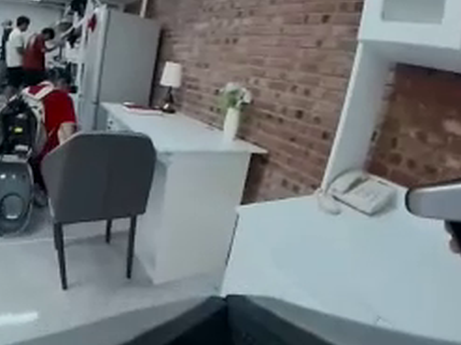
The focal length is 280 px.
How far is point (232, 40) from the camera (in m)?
1.71
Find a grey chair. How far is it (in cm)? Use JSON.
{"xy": [96, 178], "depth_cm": 95.1}
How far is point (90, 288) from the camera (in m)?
1.20
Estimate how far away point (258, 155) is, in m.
1.55
